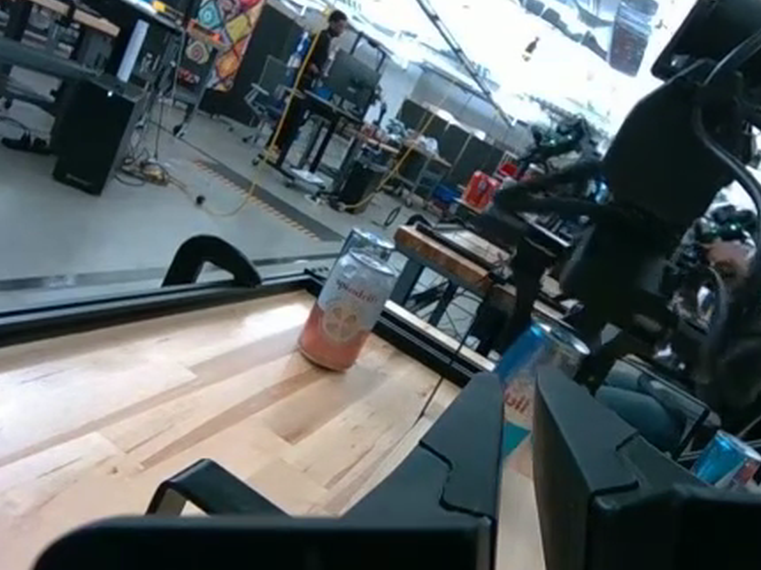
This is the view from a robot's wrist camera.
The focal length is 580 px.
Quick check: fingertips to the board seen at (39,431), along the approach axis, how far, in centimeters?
19.4
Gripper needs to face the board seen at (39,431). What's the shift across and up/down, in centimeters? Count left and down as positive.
+25.5, +13.3
